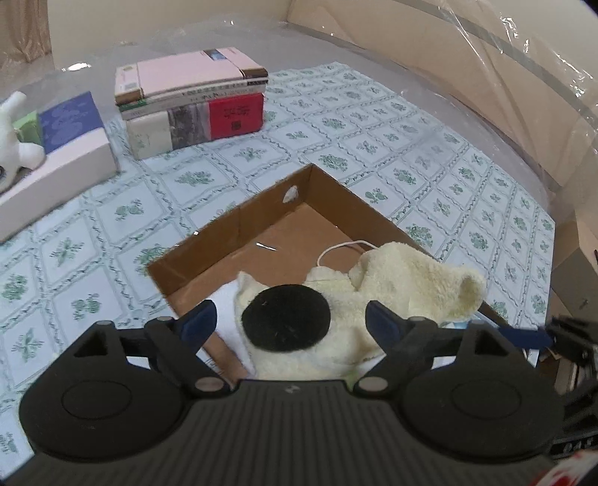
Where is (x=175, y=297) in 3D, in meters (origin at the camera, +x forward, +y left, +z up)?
(0.253, 0.114, -0.059)

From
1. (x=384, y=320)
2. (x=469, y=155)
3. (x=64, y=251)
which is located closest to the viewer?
(x=384, y=320)

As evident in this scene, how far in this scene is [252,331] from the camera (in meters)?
0.182

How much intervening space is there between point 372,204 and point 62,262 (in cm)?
41.5

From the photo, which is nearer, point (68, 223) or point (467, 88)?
point (68, 223)

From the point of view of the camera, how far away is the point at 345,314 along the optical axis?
0.186 metres

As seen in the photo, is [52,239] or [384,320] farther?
[52,239]

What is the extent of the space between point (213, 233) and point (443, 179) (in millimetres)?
443

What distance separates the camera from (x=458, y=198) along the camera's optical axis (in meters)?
0.450

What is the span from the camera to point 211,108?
1.233ft

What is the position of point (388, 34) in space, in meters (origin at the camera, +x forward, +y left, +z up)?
(0.903, -0.413, 0.862)

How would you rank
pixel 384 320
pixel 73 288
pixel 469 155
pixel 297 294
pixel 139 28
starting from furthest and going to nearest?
pixel 139 28
pixel 469 155
pixel 73 288
pixel 297 294
pixel 384 320

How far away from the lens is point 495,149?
0.662 metres

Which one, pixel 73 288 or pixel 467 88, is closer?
pixel 73 288

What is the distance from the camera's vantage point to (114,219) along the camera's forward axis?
29.4 centimetres

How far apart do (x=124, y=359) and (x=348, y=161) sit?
426 mm

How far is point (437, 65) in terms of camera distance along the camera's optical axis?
0.834 metres

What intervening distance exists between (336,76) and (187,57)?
0.456m

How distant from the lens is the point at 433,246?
1.170 ft

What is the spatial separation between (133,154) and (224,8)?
1107 mm

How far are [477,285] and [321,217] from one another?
0.200m

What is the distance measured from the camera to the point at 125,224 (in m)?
0.293

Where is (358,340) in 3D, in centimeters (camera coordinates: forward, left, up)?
(17.6, -4.5, -6.9)
